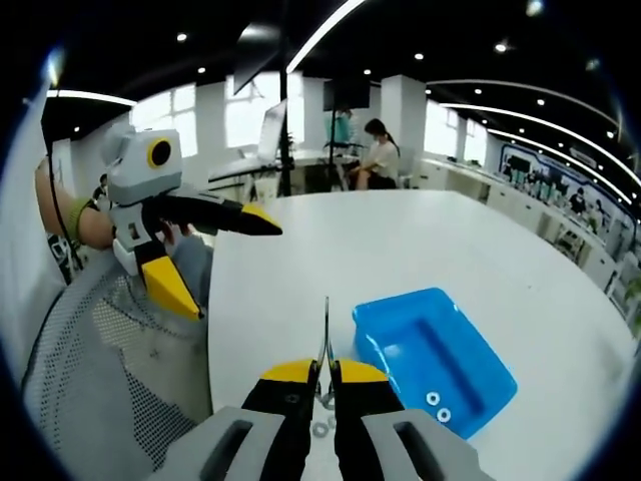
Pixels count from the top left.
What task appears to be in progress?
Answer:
Sorting small rings into a tray
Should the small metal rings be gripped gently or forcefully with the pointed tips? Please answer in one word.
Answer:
Gently
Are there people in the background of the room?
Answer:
Yes, there are.
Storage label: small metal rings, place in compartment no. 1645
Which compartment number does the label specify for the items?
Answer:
Compartment no. 1645
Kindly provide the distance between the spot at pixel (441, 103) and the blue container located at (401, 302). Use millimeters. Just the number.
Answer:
5772
